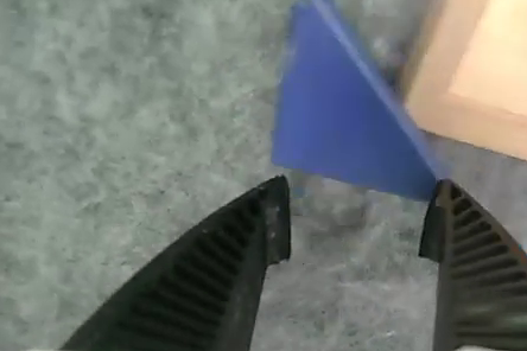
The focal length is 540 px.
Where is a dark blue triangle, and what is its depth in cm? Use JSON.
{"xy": [340, 117], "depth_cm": 13.7}
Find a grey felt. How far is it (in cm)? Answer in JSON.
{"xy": [84, 5], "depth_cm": 11.9}
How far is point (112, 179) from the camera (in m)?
0.137
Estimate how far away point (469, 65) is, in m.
0.141
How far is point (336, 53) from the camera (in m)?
0.131
